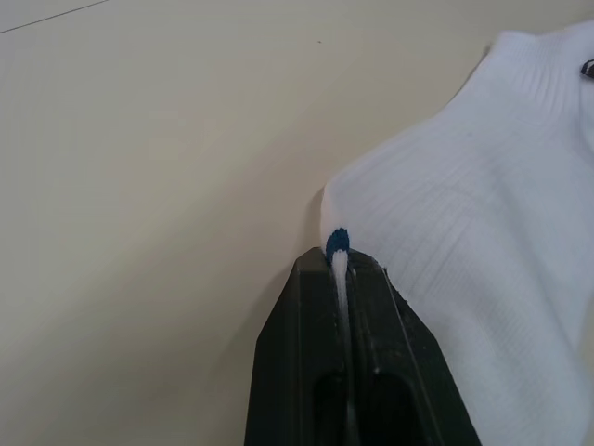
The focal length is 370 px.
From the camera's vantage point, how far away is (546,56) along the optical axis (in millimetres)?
169

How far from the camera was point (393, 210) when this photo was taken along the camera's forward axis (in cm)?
10.5

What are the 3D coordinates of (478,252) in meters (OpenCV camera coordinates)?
(0.050, 0.008, 0.102)

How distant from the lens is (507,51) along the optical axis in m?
0.167

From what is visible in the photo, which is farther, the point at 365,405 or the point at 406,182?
the point at 406,182

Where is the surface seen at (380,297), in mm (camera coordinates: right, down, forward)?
(15, 14, 70)

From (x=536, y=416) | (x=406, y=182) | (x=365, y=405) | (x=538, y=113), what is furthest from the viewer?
(x=538, y=113)

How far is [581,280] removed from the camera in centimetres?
11.2

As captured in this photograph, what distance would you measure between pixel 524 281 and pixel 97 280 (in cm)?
11.5

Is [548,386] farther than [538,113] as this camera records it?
No

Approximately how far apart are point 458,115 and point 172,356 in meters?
0.131

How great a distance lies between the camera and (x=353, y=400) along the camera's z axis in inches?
2.52

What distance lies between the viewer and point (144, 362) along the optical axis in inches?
3.42

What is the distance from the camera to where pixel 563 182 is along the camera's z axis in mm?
134

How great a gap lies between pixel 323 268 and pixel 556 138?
0.419ft

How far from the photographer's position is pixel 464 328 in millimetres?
91

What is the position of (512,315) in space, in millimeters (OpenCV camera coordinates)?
(55, 24, 95)

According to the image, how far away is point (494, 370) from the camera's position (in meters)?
0.088

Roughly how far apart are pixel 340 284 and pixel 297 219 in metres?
0.036

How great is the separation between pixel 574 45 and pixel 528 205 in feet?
0.367

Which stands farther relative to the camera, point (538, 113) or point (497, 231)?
point (538, 113)

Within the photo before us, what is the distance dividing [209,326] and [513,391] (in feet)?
0.246

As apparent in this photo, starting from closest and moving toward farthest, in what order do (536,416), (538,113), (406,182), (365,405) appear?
(365,405)
(536,416)
(406,182)
(538,113)
